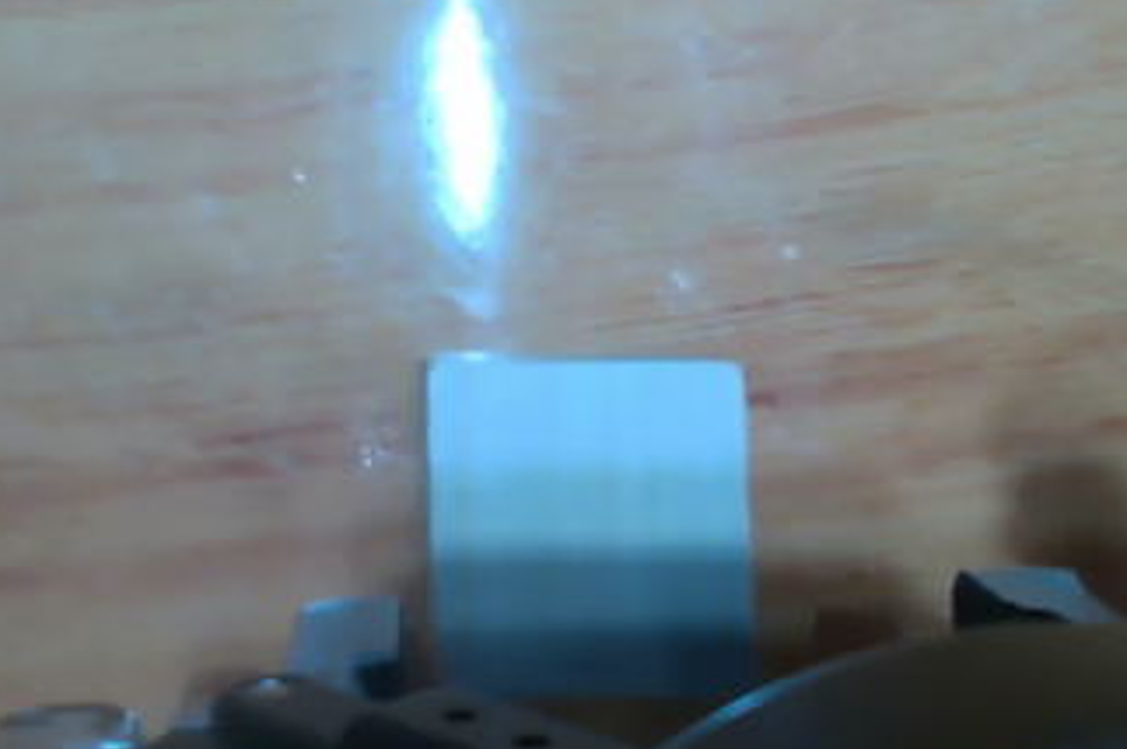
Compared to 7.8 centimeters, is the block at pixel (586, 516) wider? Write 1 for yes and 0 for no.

0

